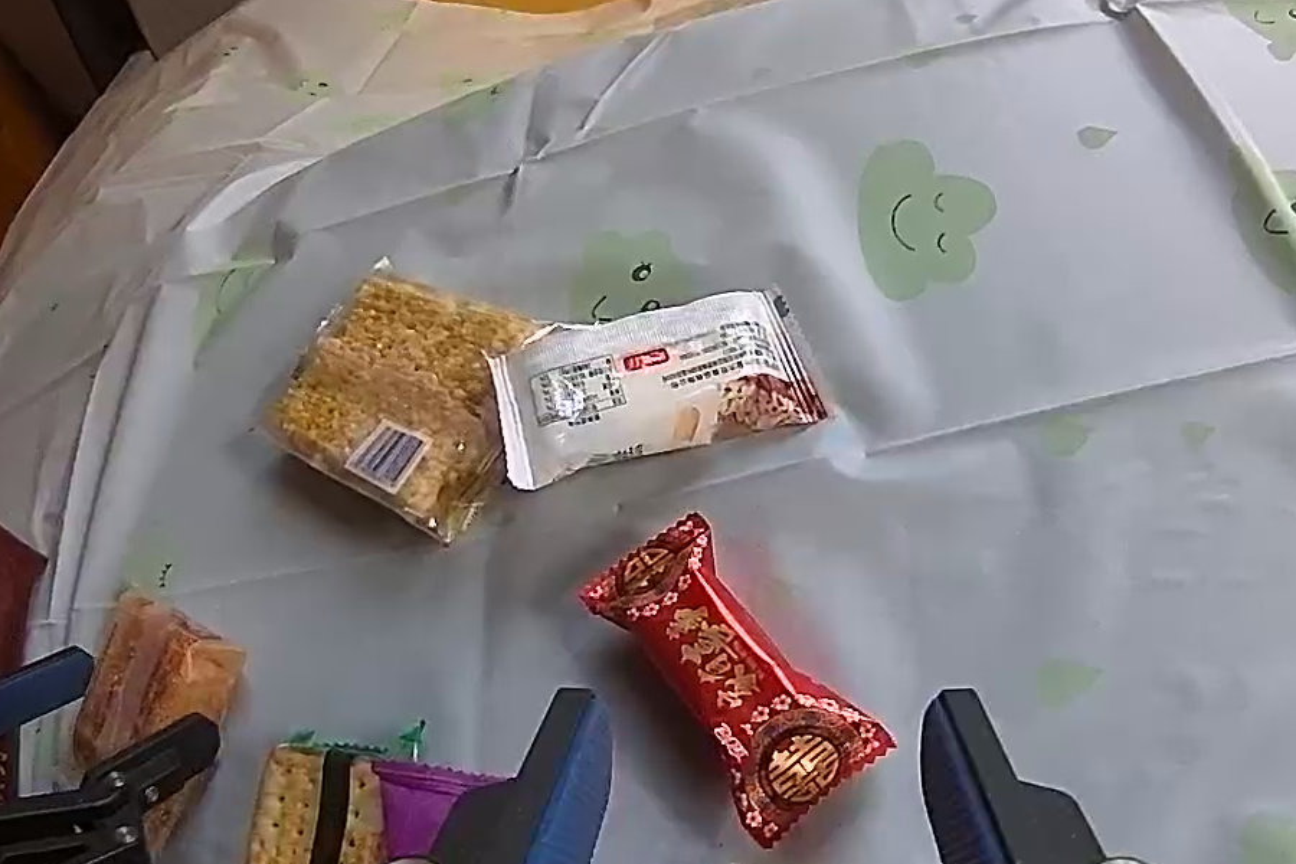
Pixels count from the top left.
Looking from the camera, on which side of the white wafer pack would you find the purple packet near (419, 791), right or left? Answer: left
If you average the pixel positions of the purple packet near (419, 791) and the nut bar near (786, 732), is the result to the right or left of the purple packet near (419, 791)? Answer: right
